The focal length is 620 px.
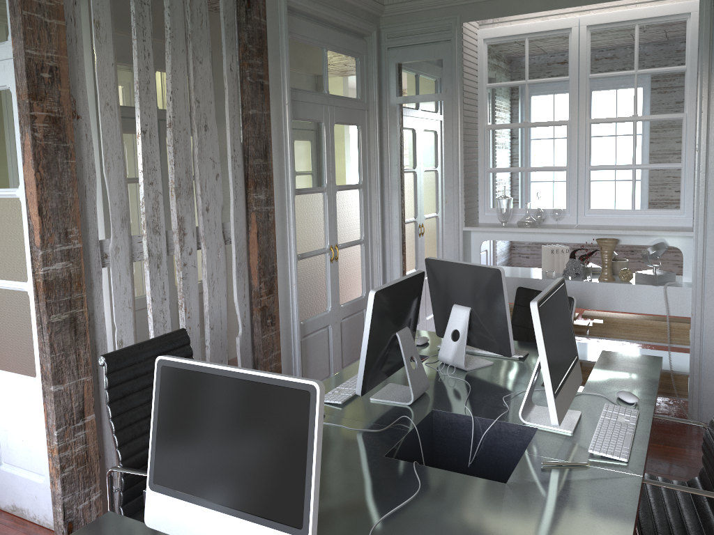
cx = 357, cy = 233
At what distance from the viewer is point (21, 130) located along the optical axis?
227 cm

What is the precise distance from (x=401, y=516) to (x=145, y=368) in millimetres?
1183

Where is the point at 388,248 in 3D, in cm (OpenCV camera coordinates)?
(24, 12, 481)

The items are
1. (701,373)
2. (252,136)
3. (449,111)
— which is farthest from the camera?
(449,111)

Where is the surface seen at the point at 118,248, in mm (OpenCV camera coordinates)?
(-1023, 66, 2653)

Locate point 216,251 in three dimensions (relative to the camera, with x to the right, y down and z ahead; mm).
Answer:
(-727, 94, 3196)

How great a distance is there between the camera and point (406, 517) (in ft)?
5.41

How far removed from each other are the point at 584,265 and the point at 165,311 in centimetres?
274

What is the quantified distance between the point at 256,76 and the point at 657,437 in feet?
10.4

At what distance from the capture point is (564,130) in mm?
4452

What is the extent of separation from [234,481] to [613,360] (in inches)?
82.5

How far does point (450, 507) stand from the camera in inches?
66.6

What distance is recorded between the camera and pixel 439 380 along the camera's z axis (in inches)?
106

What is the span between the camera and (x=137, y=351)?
91.7 inches

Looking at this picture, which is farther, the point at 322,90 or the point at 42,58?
the point at 322,90

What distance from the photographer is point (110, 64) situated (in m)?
2.59

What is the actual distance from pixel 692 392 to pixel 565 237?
1.26 metres

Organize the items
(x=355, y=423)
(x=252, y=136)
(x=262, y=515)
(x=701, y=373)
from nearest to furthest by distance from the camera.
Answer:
(x=262, y=515), (x=355, y=423), (x=252, y=136), (x=701, y=373)

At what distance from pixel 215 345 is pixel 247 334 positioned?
262 millimetres

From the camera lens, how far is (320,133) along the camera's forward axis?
4081mm

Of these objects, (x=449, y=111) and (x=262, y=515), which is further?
(x=449, y=111)

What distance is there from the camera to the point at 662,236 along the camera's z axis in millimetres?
4073

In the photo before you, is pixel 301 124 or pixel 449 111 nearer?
pixel 301 124
